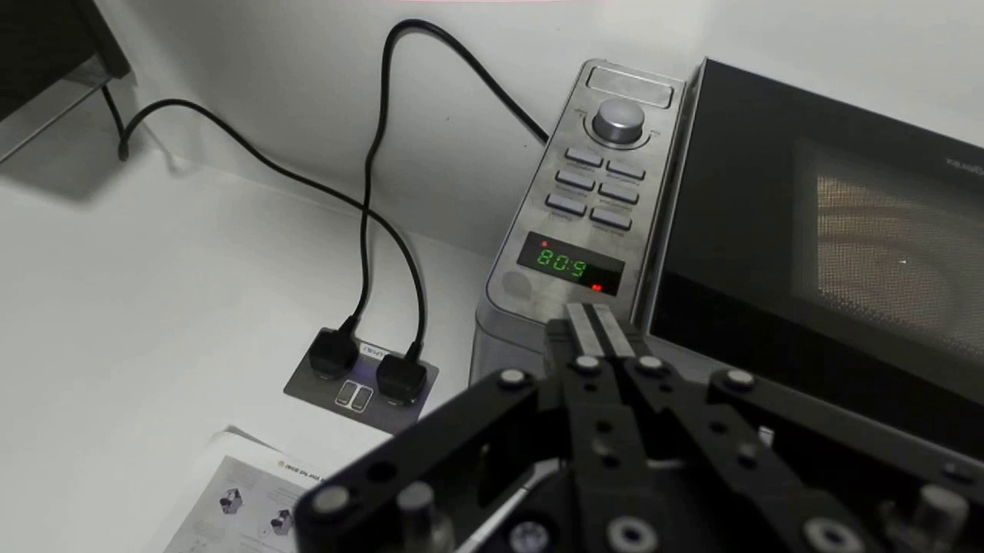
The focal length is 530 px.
Which of the display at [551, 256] or the round knob sits with a smaller gap to the image's lower border? Answer: the display
If someone viewed this photo upside down, would the rectangular button at [603, 216] look higher than the round knob to them? Answer: yes
